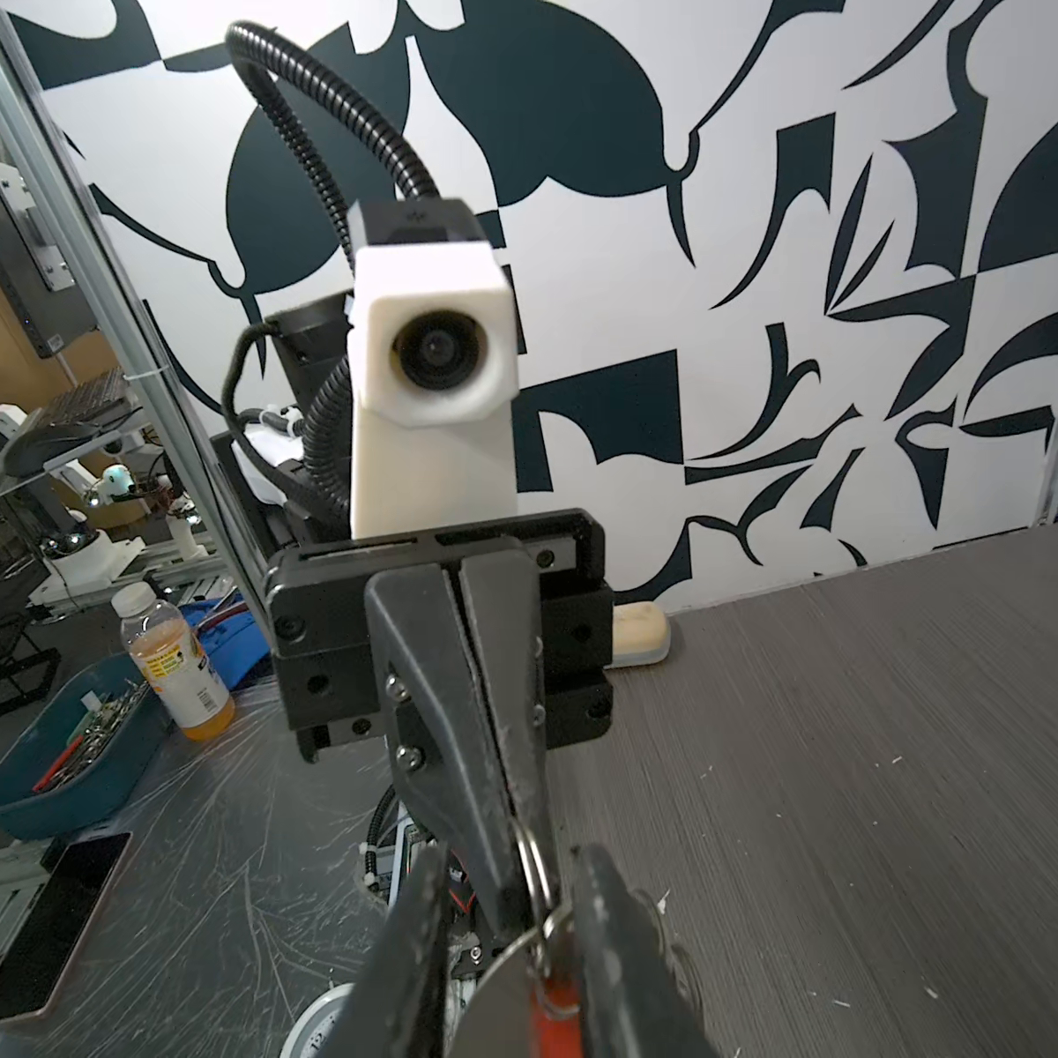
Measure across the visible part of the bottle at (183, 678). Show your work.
Physical span: about 20.1 cm
Edge pixels: (126, 587), (218, 733)
Span in the image = sqrt((218 - 126)^2 + (733 - 587)^2) = 173 px
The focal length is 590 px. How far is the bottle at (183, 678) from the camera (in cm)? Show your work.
Depth = focal length * physical span / span in the image = 590 * 20.1 / 173 = 68.5 cm
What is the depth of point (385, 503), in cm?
16.8
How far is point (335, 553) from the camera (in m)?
0.167
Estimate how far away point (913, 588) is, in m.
0.692
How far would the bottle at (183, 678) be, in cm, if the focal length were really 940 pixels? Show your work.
Depth = focal length * physical span / span in the image = 940 * 20.1 / 173 = 109.2 cm
